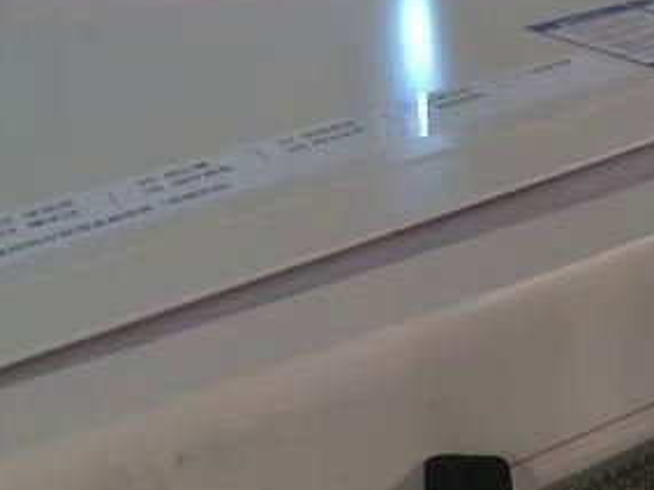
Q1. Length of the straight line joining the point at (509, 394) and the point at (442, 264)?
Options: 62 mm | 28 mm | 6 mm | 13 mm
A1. 28 mm

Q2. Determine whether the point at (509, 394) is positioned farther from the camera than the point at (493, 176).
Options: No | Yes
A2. No

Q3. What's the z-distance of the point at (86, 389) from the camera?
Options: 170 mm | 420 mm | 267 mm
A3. 170 mm

